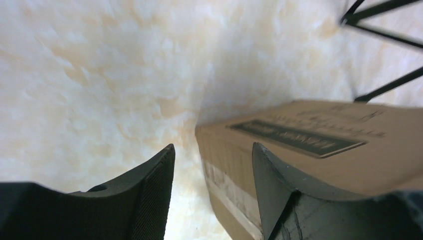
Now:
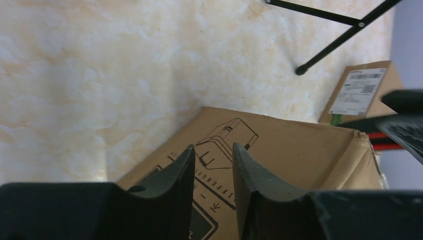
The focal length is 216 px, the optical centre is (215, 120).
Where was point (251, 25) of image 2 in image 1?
[321, 42]
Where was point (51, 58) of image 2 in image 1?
[140, 20]
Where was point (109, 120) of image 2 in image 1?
[171, 92]
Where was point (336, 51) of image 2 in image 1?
[401, 92]
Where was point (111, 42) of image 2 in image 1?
[194, 21]
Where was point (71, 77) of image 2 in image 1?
[151, 41]
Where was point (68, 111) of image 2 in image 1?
[138, 72]
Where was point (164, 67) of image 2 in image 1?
[233, 57]
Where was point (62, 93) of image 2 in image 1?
[139, 53]
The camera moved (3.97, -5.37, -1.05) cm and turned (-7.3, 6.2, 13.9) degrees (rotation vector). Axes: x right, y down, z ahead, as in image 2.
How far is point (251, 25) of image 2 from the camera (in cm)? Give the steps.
Same point in image 1: (321, 42)
Lens distortion: small
With the camera's turn undone = (321, 42) rotated by (7.3, -6.2, -13.9) degrees = (274, -8)
Parallax in y = -8 - 25 = -33 px
Pixels from centre = -8 - 120 = -128 px
Depth = (focal length · move down - pixels from centre · move ahead) / parallax = (216 · (-5.37) - (-128) · (-1.05)) / (-33) = (-1159.92 - 134.4) / (-33) = -1294.32 / (-33) = 39.2 cm
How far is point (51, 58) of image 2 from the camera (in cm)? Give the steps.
Same point in image 1: (140, 20)
Lens distortion: small
With the camera's turn undone = (140, 20) rotated by (7.3, -6.2, -13.9) degrees = (78, 5)
Parallax in y = 5 - 58 = -53 px
Pixels from centre = 5 - 120 = -115 px
Depth = (focal length · move down - pixels from centre · move ahead) / parallax = (216 · (-5.37) - (-115) · (-1.05)) / (-53) = (-1159.92 - 120.75) / (-53) = -1280.67 / (-53) = 24.2 cm
